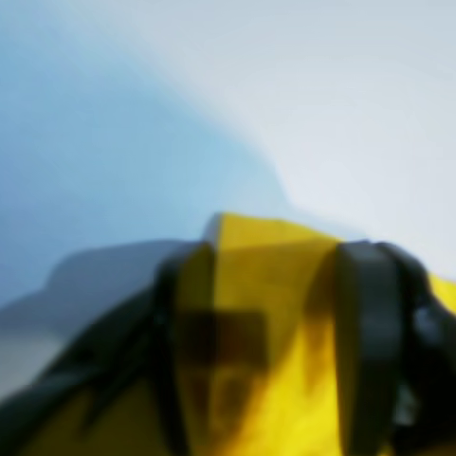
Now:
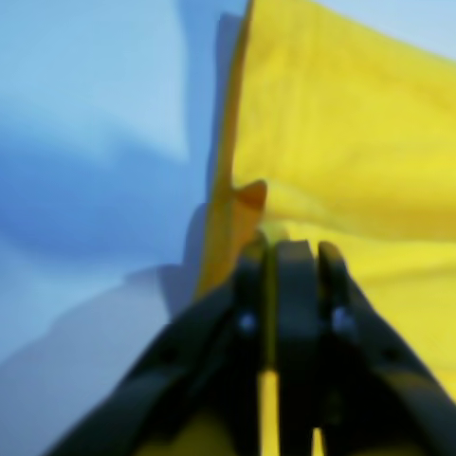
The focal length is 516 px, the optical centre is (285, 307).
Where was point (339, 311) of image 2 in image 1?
on the gripper
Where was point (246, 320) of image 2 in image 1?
on the gripper
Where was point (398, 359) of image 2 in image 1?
on the gripper
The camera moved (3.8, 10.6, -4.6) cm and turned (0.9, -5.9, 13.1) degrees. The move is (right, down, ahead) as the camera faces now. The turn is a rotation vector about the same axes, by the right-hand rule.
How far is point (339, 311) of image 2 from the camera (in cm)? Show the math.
In image 1: it moves with the camera, so can't triangulate
Depth by eye ≈ 9.7 cm
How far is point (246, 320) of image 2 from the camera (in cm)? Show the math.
In image 1: it moves with the camera, so can't triangulate
Depth by eye ≈ 9.5 cm
